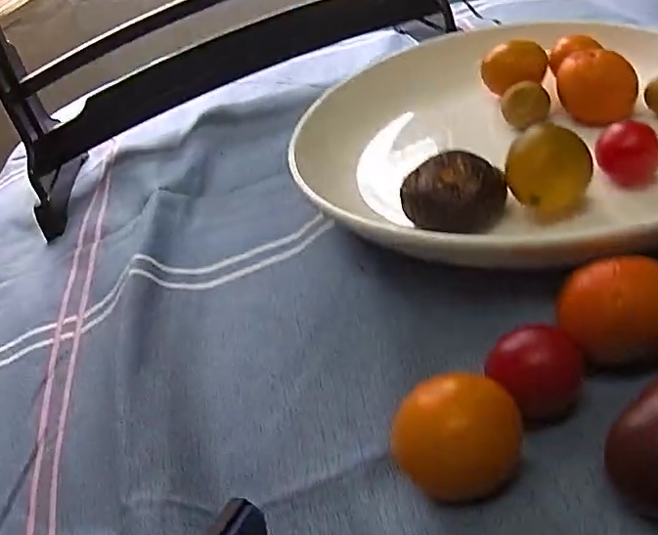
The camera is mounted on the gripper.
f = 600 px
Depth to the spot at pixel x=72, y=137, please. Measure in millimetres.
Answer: 468
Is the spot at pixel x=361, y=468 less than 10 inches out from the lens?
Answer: yes
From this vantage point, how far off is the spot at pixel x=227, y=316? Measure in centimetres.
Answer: 27
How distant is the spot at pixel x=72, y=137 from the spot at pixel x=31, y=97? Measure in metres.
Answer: 0.05
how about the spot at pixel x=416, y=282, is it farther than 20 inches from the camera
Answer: no
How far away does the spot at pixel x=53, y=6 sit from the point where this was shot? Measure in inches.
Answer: 40
